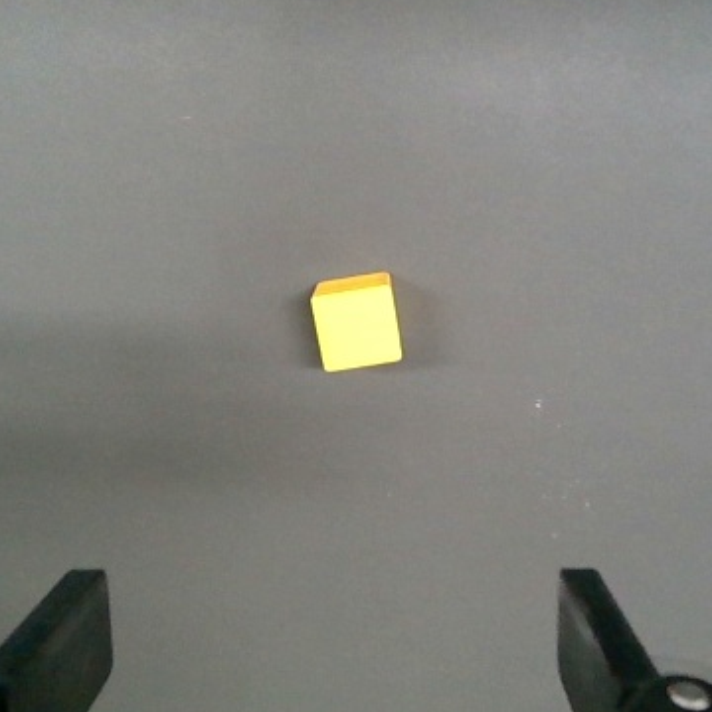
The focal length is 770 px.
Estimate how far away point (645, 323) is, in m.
0.53
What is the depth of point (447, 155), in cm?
50.5
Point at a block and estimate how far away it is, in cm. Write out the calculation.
Pixel: (355, 323)
Edge pixels: (349, 278), (363, 368)
Size in the image = sqrt((363 - 349)^2 + (368 - 278)^2) = 91 px
Physical size ≈ 5.8 cm
Depth = focal length * physical size / size in the image = 770 * 5.8 / 91 = 49.1 cm
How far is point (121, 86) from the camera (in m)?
0.49
